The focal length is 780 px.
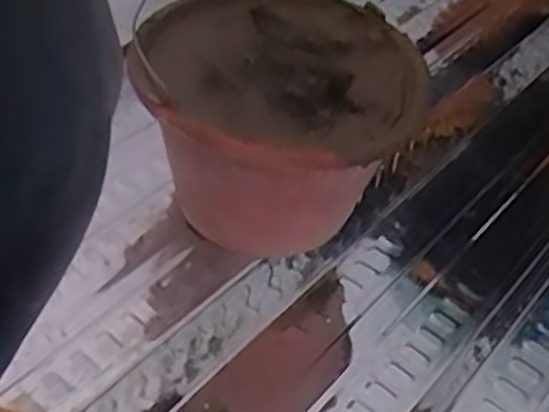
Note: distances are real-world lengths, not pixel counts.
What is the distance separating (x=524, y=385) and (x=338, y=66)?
11.79 inches

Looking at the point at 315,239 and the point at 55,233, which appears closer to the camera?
the point at 55,233

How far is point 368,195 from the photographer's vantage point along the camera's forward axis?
806 mm

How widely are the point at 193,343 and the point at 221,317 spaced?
3.8 cm

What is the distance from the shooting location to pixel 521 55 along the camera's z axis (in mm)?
1050

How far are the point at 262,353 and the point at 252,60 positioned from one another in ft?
0.832

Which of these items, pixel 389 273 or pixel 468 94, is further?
pixel 468 94

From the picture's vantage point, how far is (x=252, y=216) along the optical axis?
0.632m

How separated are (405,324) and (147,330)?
242 mm

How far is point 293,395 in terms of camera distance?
0.649 metres

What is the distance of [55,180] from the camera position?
24.6cm

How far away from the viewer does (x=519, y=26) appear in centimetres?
108.2

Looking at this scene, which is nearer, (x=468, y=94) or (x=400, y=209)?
(x=400, y=209)

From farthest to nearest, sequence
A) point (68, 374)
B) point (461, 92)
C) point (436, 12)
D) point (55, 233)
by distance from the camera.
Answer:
point (436, 12) > point (461, 92) > point (68, 374) > point (55, 233)

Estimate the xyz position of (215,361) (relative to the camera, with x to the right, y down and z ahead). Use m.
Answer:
(-0.050, 0.131, 0.659)

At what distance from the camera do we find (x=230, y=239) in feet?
2.245

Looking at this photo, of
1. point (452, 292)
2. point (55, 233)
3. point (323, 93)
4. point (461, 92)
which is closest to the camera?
point (55, 233)

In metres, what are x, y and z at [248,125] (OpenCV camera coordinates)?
(-0.020, -0.062, 0.605)

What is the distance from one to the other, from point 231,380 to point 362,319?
5.67 inches

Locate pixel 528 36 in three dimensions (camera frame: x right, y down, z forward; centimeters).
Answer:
(33.7, -22.5, 105.6)

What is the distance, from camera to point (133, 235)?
0.716 m

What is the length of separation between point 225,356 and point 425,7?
0.664 metres

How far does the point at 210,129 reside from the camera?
571 millimetres
